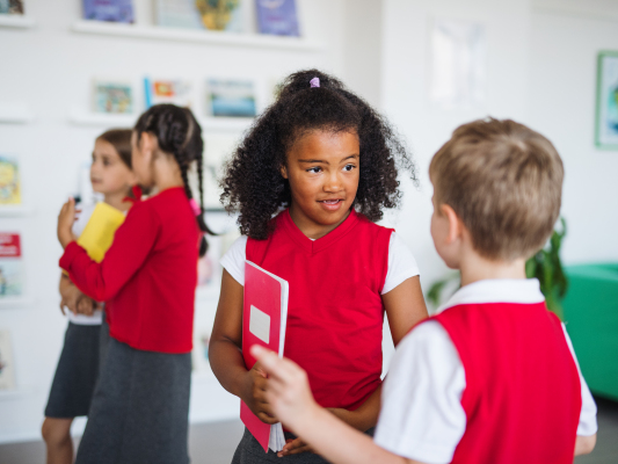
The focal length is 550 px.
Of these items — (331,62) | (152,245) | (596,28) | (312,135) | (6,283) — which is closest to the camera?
(312,135)

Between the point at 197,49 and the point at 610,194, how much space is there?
9.78 ft

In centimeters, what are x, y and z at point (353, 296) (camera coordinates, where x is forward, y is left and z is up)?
(103, -8, -12)

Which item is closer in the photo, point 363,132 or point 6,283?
point 363,132

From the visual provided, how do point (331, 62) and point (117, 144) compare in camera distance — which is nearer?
point (117, 144)

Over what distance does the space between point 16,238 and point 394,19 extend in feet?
7.18

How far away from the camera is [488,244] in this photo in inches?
29.4

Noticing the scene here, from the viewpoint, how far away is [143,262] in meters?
1.56

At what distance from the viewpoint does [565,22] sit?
11.9ft

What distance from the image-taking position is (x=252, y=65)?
3.01 meters

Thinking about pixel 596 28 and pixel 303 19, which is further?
pixel 596 28

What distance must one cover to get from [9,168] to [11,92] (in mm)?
369

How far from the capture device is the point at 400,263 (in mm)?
1038

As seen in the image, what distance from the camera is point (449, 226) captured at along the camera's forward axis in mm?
766

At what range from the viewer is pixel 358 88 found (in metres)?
3.05

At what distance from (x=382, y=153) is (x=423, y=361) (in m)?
0.60

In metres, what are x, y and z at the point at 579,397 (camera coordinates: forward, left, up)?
(0.78, -0.39, -0.24)

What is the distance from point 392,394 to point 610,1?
401cm

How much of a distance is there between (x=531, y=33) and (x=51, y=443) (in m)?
3.53

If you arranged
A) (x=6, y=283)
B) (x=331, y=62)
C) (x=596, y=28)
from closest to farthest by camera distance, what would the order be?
(x=6, y=283)
(x=331, y=62)
(x=596, y=28)

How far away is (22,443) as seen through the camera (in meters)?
2.63

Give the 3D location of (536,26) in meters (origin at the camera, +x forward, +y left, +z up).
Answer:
(3.58, -1.49, 1.35)

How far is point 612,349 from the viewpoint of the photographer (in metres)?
2.88
